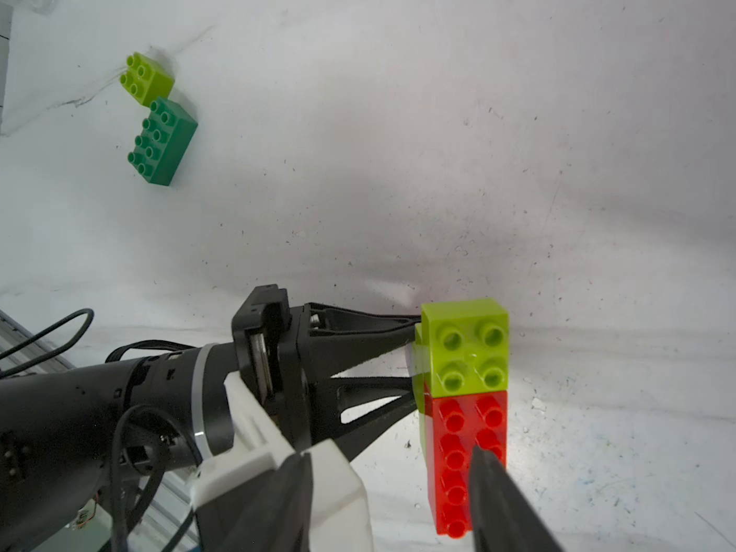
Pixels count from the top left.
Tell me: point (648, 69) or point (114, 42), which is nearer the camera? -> point (648, 69)
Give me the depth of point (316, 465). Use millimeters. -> 115
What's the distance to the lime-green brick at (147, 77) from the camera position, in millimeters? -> 313
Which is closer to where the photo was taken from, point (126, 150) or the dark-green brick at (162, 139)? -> dark-green brick at (162, 139)
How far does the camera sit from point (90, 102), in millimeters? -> 376
